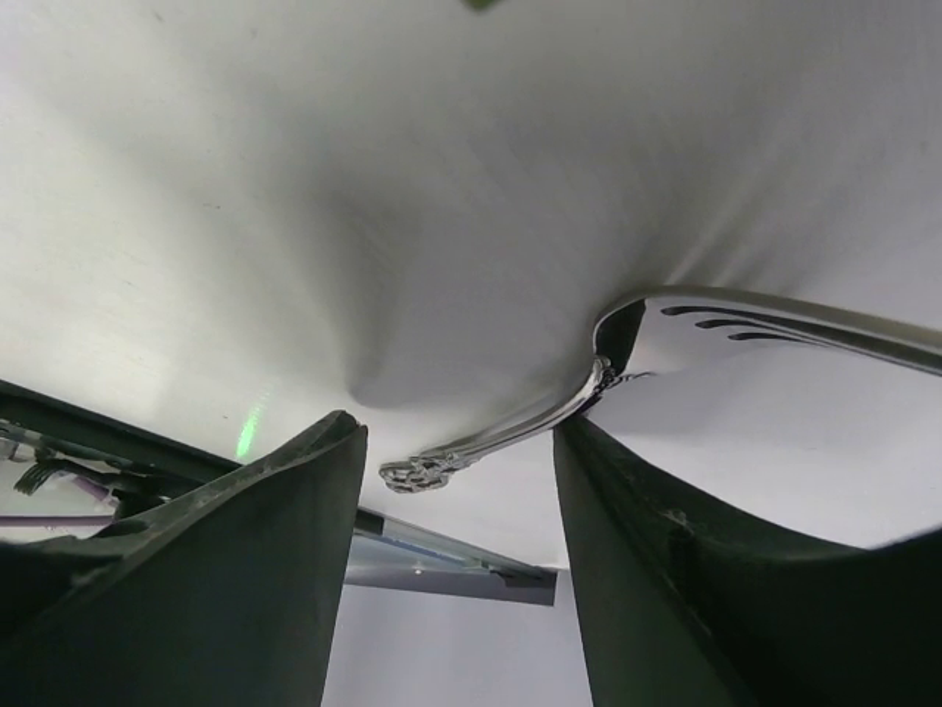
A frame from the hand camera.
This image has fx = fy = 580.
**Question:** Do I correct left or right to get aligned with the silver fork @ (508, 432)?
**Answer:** Right.

